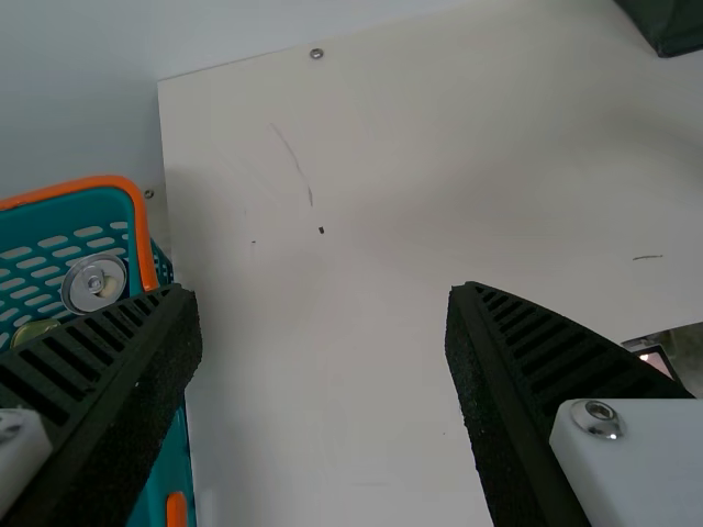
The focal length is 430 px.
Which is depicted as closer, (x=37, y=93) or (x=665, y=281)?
(x=665, y=281)

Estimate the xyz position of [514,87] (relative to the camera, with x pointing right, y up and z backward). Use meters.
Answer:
(0.156, 0.161, -0.406)

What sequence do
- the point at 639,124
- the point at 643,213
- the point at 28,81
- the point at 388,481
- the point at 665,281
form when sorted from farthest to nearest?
the point at 28,81 → the point at 639,124 → the point at 643,213 → the point at 665,281 → the point at 388,481

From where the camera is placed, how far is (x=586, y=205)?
350 mm

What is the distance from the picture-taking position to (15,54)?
38.6 centimetres

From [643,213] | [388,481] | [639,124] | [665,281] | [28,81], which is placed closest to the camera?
[388,481]

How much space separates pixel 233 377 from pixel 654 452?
293mm

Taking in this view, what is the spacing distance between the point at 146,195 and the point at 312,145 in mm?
293

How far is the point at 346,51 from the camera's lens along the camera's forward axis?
0.442 metres

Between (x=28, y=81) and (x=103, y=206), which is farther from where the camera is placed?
(x=28, y=81)

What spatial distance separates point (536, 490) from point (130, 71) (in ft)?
1.622

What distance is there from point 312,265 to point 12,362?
10.67 inches

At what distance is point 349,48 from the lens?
443 millimetres

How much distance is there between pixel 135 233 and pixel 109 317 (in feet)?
0.732

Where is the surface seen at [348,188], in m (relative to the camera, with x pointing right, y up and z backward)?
(-0.002, 0.060, -0.375)

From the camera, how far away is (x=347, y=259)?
0.347 metres

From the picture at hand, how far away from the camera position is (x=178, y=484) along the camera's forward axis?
260 mm

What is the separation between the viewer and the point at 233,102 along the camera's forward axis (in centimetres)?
42.6

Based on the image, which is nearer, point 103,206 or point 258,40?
point 103,206

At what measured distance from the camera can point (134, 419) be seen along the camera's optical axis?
0.264ft

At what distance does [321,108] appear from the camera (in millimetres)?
414

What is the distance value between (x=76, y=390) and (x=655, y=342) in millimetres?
353

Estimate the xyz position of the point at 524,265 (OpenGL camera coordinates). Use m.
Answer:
(0.135, -0.007, -0.334)
